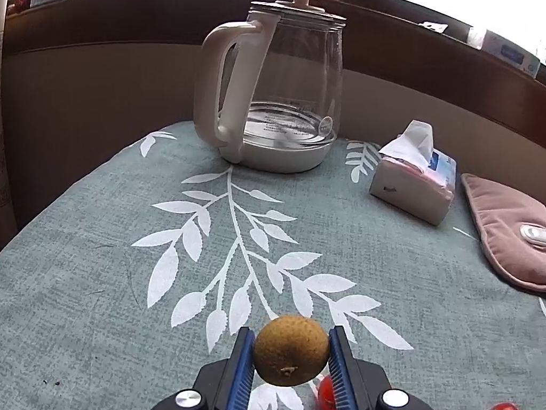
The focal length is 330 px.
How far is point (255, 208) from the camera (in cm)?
28.7
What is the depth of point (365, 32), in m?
0.433
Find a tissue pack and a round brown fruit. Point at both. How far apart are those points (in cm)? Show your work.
Tissue pack: pixel (415, 180), depth ≈ 32.9 cm
Round brown fruit: pixel (291, 352), depth ≈ 10.5 cm
Offset across the image ≈ 17.2 cm
Depth offset = 32.9 − 10.5 = 22.4 cm
Distance = √(offset across the image² + depth offset²) = √(17.2² + 22.4²) = 28.2 cm
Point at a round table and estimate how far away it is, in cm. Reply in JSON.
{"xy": [55, 306], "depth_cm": 16.4}
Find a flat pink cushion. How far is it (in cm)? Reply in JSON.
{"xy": [522, 239], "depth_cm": 31.1}
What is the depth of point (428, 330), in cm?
22.1
